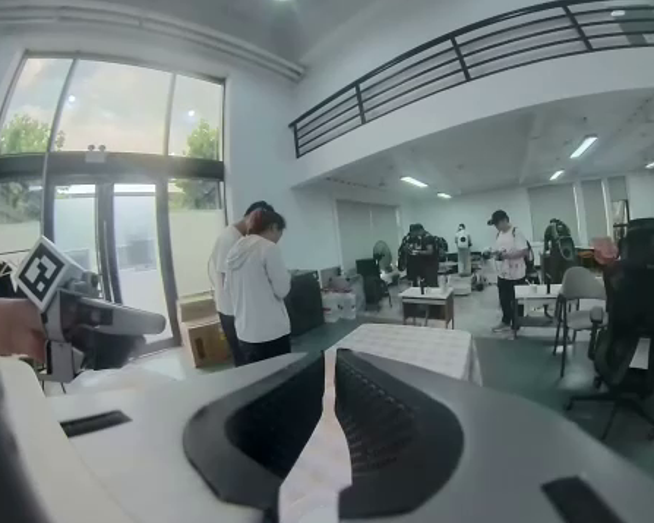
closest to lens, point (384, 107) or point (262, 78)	point (384, 107)
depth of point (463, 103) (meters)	1.79
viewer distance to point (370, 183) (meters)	5.17
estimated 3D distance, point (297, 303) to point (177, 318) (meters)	1.67
